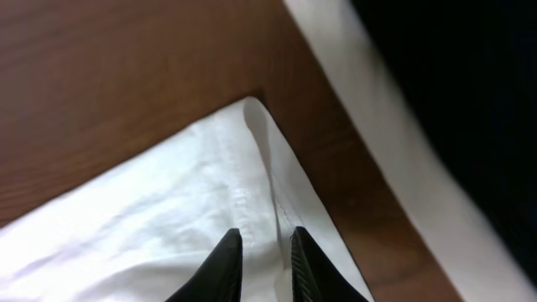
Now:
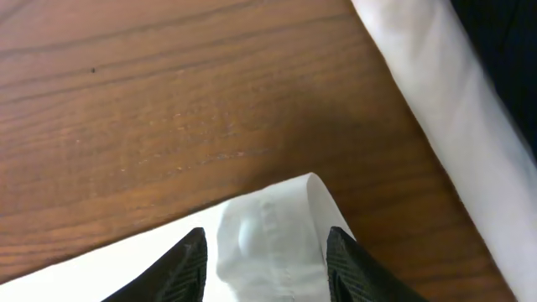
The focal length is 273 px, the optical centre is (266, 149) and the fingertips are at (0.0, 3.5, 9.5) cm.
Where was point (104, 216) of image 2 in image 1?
[88, 147]
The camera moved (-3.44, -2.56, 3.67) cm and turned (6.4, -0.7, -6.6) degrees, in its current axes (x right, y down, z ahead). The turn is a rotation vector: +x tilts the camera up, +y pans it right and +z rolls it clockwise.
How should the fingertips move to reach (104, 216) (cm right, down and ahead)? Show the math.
In image 1: (88, 147)
Lens distortion: small
With the camera's turn undone = (88, 147) rotated by (-6.4, 0.7, 6.6) degrees = (92, 157)
Parallax in y = 157 - 216 = -59 px
Pixels from centre = 157 - 149 = 8 px
Depth = (focal length * move down - pixels from centre * move ahead) / parallax = (273 * (-2.56) - 8 * 3.67) / (-59) = (-698.88 - 29.36) / (-59) = -728.24 / (-59) = 12.3 cm
Right of the camera = (x - centre x) * depth / focal length = (104 - 266) * 12.3 / 273 = -7.3 cm
Down from the camera = (y - centre y) * depth / focal length = (216 - 149) * 12.3 / 273 = 3.0 cm
Offset = (right, down, depth) - fingertips = (-7.3, 3.0, 12.3) - (0.0, 3.5, 9.5) = (-7.3, -0.5, 2.8) cm
If I closed now, would that point be between the fingertips? no
